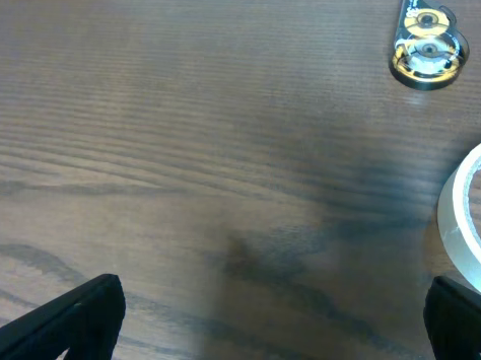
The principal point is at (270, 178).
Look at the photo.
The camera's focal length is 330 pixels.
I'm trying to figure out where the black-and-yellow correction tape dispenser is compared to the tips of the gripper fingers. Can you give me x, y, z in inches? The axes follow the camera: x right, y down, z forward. (4.1, -4.6, 4.6)
